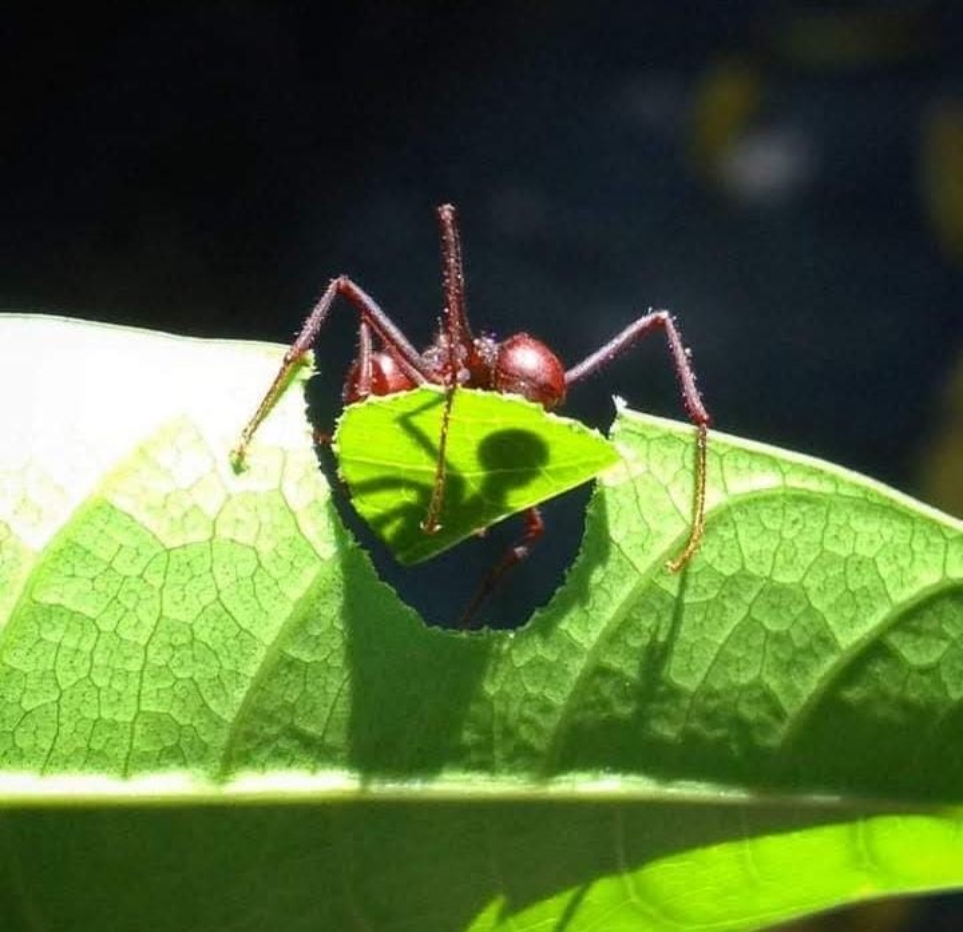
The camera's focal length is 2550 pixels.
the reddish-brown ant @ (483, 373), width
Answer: Roughly 12 millimeters
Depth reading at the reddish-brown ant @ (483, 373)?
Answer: Roughly 76 millimeters
